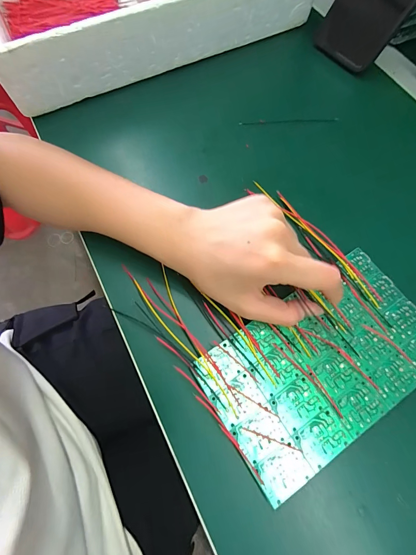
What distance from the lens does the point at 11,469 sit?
0.761ft

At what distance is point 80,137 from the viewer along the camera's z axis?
1.213 ft

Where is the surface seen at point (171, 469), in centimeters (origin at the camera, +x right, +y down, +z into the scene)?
(-4.3, 21.0, 38.3)

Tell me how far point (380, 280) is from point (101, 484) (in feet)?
1.077

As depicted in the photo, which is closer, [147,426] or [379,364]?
[379,364]

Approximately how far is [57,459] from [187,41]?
1.483 ft

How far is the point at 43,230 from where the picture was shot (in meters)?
1.102

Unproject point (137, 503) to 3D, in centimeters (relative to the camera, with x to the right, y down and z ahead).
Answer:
(-7.6, 23.1, 36.1)

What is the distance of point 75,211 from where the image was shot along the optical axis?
0.259m

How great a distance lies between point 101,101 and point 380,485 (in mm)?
463

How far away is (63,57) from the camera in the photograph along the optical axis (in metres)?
0.278

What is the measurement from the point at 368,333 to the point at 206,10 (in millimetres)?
352

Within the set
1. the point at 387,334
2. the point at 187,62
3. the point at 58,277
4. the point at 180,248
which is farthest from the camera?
the point at 58,277

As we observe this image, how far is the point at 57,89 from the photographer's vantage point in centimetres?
30.5

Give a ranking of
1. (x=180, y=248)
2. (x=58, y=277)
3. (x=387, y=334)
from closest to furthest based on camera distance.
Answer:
(x=180, y=248) < (x=387, y=334) < (x=58, y=277)

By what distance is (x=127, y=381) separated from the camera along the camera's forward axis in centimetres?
37.7

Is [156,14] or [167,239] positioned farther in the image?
[156,14]

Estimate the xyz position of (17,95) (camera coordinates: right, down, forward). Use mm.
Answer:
(-200, -192, 295)

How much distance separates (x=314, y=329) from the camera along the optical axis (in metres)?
0.256

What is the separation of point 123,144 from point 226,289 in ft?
0.952

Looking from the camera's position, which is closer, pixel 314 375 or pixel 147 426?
pixel 314 375

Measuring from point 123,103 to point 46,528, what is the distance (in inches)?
16.48

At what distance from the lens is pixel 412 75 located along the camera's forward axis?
0.356 metres
